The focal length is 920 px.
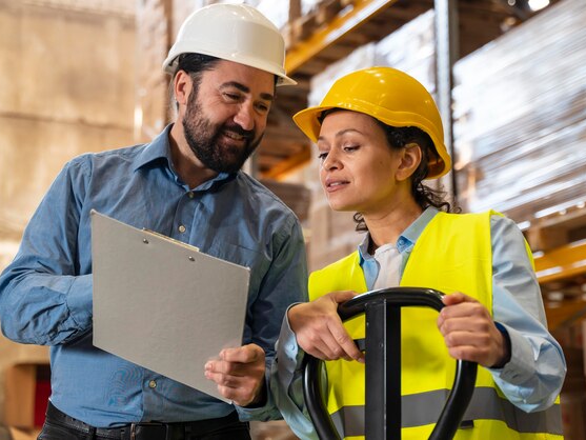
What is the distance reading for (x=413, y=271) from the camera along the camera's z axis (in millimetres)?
2339

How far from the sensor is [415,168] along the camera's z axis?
255cm

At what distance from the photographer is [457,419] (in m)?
1.88

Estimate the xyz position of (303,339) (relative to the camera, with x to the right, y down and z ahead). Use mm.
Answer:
(25, 284, 2194)

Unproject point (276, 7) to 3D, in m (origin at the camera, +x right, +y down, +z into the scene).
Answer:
(-0.11, -1.35, 5.90)

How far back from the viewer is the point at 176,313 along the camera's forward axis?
2.14m

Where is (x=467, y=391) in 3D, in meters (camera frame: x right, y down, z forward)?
(0.35, 0.35, 1.87)

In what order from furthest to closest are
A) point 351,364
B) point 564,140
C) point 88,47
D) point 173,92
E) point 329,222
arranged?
point 88,47, point 329,222, point 564,140, point 173,92, point 351,364

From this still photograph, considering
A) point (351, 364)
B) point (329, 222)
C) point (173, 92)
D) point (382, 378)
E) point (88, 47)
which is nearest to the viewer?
point (382, 378)

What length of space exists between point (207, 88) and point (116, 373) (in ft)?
2.94

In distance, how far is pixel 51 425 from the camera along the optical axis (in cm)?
257

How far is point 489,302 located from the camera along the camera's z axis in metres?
2.18

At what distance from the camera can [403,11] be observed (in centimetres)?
549

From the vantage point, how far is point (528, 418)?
7.18ft

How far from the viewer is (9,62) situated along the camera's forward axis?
11579 mm

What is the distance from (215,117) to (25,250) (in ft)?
2.21

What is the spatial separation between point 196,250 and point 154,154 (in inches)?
30.8

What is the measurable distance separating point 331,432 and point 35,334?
91 cm

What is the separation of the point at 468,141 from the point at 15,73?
8.46 m

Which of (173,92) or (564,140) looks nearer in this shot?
(173,92)

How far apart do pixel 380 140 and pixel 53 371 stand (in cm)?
113

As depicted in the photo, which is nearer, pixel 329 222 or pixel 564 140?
pixel 564 140

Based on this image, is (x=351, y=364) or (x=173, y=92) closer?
(x=351, y=364)
